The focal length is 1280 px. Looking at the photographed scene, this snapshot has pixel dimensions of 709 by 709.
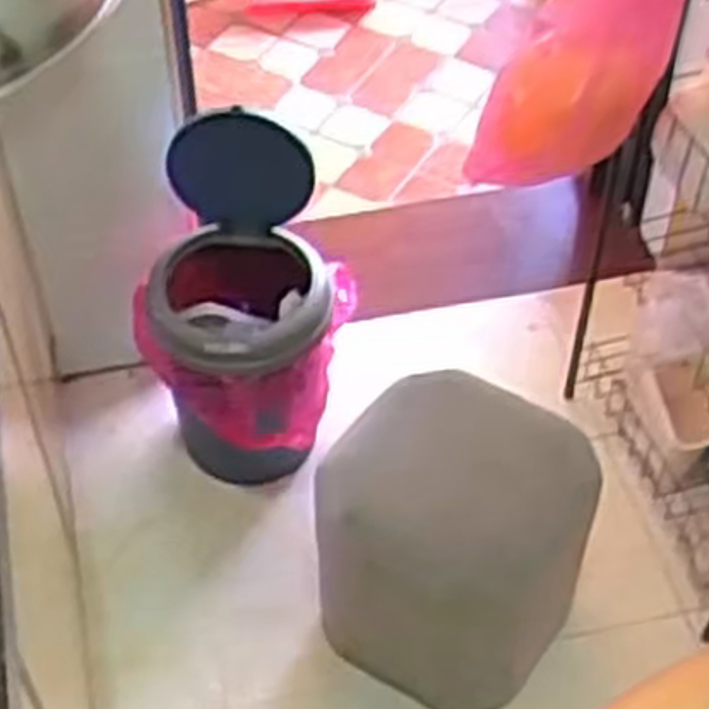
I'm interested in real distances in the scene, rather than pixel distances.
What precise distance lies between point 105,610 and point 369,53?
60.05 inches

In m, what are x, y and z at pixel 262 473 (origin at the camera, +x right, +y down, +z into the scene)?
(-0.124, 0.161, 1.732)

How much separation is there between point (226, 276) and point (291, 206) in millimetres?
126

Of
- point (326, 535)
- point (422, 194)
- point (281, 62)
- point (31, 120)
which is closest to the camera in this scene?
point (326, 535)

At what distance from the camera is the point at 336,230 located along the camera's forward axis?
227.7 centimetres

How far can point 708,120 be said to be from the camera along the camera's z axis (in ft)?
4.921

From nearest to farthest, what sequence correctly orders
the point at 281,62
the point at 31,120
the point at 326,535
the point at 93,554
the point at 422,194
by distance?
the point at 326,535, the point at 31,120, the point at 93,554, the point at 422,194, the point at 281,62

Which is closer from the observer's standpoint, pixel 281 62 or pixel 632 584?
pixel 632 584

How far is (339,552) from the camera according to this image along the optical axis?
4.547 feet

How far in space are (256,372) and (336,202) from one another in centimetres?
78.3

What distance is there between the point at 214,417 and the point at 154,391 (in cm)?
32.1

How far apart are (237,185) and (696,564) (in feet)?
2.516

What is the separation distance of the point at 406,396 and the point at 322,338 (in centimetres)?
18.4

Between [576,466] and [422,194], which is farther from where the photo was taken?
[422,194]

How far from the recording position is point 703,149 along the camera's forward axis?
4.762 feet

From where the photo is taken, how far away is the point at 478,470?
142.1 cm

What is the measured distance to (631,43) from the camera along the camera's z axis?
56.52 inches

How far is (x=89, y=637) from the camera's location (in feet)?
4.982

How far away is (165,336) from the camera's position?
5.217 feet

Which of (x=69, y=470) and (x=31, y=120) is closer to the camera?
(x=31, y=120)

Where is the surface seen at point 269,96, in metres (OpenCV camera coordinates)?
(-0.181, -0.546, 2.760)

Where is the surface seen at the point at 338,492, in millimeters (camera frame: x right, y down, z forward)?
(-18, 149, 1381)

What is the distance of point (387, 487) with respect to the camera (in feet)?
4.578
